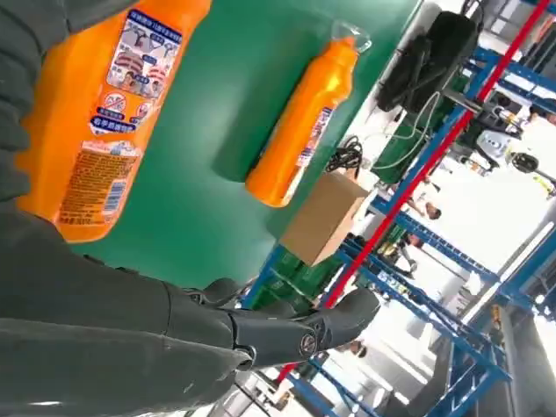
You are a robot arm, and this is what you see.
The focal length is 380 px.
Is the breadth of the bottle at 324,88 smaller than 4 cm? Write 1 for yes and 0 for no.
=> 0
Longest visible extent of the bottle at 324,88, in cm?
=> roughly 29.1 cm
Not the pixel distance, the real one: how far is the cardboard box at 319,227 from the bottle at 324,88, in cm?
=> roughly 48.9 cm
